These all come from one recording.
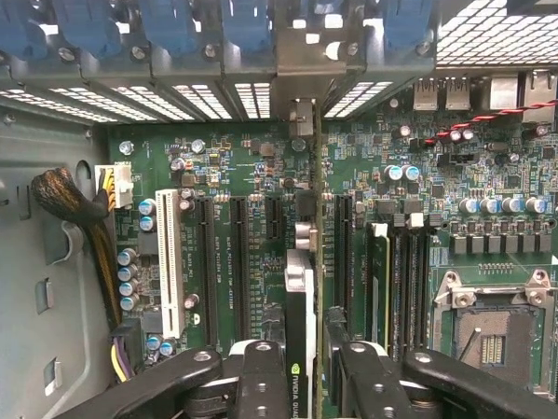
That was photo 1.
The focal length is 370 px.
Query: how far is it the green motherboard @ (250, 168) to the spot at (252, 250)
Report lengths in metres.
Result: 0.049 m
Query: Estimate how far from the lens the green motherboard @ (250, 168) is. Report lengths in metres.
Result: 0.219 m
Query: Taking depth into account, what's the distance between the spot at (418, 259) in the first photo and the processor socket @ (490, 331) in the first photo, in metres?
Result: 0.068 m
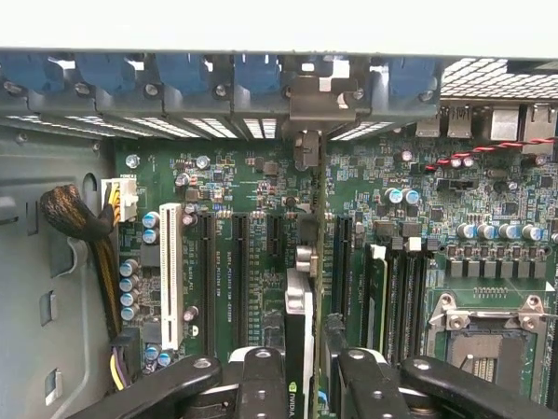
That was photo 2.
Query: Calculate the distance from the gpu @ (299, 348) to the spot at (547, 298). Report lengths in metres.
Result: 0.180 m
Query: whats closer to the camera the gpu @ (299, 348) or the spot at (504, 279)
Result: the gpu @ (299, 348)
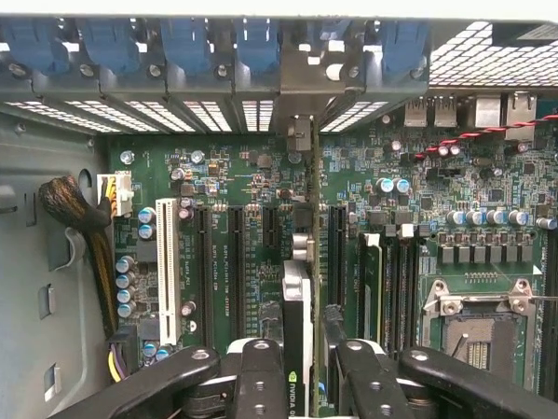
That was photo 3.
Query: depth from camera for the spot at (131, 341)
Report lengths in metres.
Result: 0.221 m
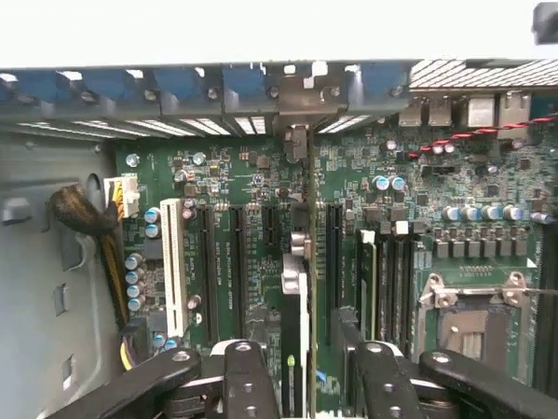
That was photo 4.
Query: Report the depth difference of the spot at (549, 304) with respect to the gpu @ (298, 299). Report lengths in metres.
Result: 0.076 m
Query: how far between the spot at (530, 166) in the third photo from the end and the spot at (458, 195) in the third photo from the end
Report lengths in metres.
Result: 0.048 m
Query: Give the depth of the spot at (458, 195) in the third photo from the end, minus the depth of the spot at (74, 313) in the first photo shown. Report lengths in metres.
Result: 0.035 m
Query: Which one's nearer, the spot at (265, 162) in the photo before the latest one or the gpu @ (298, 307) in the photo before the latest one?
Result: the gpu @ (298, 307) in the photo before the latest one
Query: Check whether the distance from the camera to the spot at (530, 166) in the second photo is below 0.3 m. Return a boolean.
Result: true
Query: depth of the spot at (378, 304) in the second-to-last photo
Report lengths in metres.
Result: 0.217 m
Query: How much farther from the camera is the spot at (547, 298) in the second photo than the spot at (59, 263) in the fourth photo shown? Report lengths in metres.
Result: 0.051 m
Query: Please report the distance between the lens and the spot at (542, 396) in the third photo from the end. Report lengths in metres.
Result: 0.241 m
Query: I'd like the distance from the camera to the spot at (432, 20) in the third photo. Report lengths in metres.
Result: 0.077 m
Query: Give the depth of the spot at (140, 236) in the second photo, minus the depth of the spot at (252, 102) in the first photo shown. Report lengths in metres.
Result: 0.067 m
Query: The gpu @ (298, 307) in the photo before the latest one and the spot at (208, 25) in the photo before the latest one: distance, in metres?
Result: 0.116 m
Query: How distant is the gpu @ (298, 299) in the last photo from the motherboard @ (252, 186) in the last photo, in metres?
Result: 0.089 m
